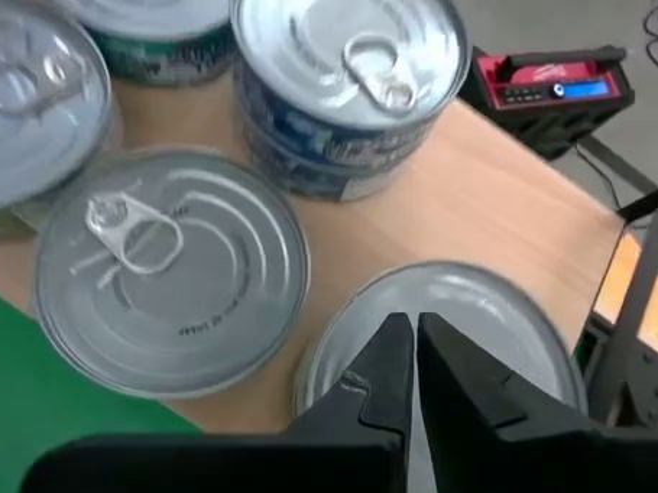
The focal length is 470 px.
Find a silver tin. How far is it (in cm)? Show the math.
Position in the image: (172, 281)
Endpoints: (53, 214), (285, 336)
Size in the image = √((285 - 53)² + (336 - 214)²) = 262 px
Real size ≈ 8.4 cm
Distance = focal length · real size / size in the image = 470 · 8.4 / 262 = 15.1 cm
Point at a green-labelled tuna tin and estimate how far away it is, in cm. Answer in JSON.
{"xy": [167, 42], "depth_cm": 17.8}
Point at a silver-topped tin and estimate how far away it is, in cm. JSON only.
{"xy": [15, 100], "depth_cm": 15.4}
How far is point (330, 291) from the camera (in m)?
0.198
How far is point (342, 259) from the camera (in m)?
0.203
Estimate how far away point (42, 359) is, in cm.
28.8
